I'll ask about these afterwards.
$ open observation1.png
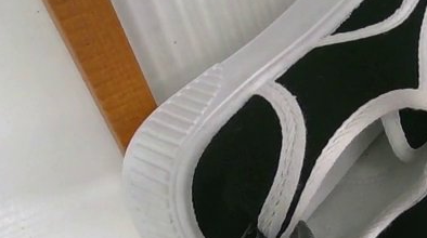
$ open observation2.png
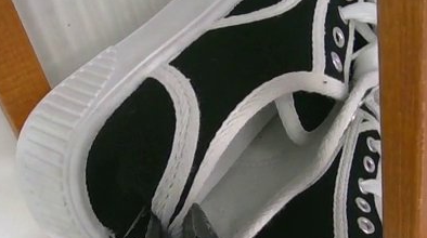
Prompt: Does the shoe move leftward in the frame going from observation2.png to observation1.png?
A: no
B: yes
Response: A

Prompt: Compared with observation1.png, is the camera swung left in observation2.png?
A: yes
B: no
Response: B

